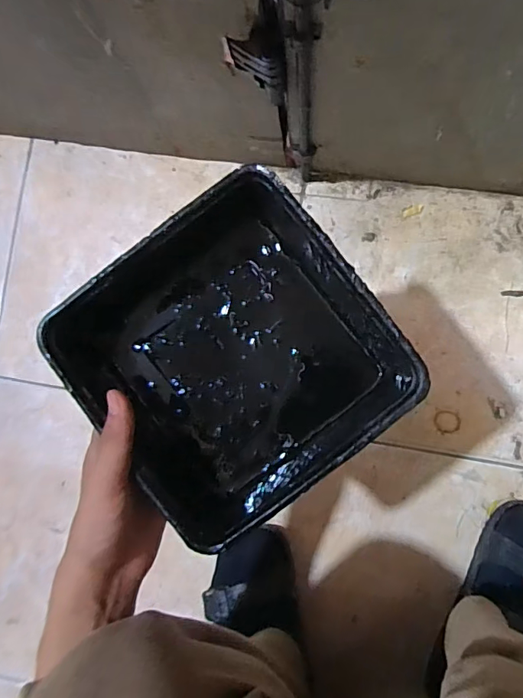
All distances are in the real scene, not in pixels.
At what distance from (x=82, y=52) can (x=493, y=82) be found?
379 millimetres

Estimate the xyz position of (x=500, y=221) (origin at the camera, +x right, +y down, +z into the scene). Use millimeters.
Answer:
(313, -167, 644)

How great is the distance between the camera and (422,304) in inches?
25.48

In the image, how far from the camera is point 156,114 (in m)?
0.574

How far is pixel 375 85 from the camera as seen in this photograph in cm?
45.8

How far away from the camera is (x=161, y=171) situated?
2.270 feet

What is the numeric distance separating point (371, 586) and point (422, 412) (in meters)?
0.235

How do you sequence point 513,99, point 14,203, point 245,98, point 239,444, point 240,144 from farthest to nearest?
point 14,203, point 240,144, point 245,98, point 513,99, point 239,444

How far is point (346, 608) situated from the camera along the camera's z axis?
2.068 ft

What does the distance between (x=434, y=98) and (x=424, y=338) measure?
294 millimetres

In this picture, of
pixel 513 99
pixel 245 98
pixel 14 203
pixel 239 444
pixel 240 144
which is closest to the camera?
pixel 239 444

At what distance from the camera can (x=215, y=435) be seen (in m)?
0.389

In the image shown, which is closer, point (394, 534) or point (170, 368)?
point (170, 368)

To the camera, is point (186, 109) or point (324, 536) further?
point (324, 536)

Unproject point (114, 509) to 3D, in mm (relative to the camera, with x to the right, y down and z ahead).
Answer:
(-95, 103, 317)

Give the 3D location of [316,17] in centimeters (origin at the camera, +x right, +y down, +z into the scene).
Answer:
(4.2, -25.2, 37.4)

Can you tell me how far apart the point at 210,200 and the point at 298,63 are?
0.621 feet

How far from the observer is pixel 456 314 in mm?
642

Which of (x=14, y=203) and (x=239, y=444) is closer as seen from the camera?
(x=239, y=444)

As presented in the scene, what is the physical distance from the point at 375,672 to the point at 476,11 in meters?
0.684

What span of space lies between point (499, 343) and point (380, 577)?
34.1 cm

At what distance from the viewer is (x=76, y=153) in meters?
0.725

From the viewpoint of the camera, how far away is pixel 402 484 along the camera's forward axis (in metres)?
0.640
